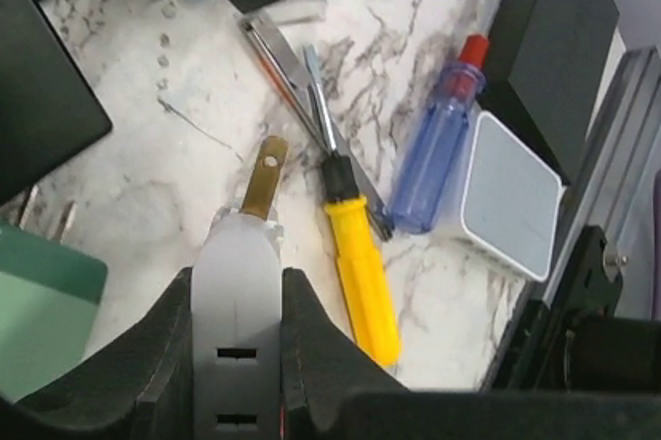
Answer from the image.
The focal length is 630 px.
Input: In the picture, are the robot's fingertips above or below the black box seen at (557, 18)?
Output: below
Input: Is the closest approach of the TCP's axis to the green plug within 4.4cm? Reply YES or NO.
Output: NO
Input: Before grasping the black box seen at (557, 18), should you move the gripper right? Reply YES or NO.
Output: YES
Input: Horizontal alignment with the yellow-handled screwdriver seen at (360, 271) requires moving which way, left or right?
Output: right
